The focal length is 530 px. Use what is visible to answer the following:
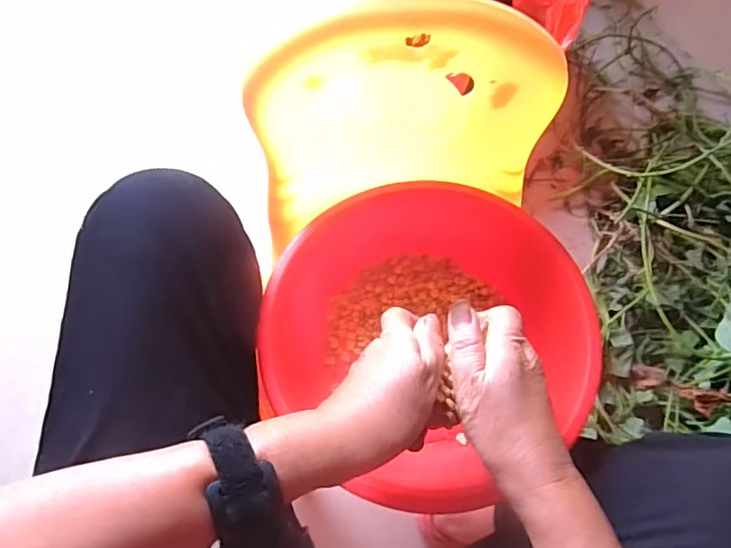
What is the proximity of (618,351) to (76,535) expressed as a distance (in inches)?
27.42

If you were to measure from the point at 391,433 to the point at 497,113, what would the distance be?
0.914 ft

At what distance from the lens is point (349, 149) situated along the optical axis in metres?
0.490

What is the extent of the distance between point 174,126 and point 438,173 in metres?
0.835

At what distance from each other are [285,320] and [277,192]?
131 mm

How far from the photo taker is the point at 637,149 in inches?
35.30

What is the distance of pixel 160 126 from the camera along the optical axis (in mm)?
1141

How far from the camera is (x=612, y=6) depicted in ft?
3.140

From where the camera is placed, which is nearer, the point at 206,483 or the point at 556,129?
the point at 206,483

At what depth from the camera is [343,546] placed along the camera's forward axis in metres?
0.645

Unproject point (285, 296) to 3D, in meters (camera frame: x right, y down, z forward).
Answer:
(-0.070, 0.020, 0.467)

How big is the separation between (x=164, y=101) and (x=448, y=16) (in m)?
0.924

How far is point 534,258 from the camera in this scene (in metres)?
0.476

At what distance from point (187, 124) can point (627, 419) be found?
3.335 feet

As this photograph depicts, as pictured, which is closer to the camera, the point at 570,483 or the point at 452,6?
the point at 570,483

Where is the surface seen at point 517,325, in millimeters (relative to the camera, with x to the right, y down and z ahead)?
(104, 35, 365)

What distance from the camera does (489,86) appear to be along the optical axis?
42.0 centimetres

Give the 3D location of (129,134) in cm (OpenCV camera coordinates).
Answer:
(-49.6, -29.3, 111.9)

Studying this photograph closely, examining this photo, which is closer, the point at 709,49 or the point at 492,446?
the point at 492,446

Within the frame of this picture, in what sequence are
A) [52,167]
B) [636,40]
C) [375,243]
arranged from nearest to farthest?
1. [375,243]
2. [636,40]
3. [52,167]

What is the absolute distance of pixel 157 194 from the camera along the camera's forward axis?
37.8 cm

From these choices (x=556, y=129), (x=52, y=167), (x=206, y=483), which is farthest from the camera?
(x=52, y=167)

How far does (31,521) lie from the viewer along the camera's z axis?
22.8 centimetres
